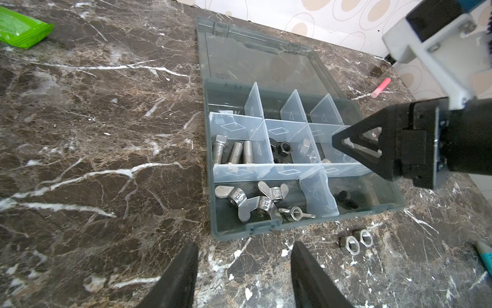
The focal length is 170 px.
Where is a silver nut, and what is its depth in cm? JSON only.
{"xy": [349, 243], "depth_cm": 25.7}
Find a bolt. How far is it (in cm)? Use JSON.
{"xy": [219, 140], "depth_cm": 23.5}
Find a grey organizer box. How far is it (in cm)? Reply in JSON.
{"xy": [241, 119], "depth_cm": 22.8}
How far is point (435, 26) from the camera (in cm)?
14.5
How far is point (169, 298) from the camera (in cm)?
6.1
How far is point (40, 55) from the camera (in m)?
0.233
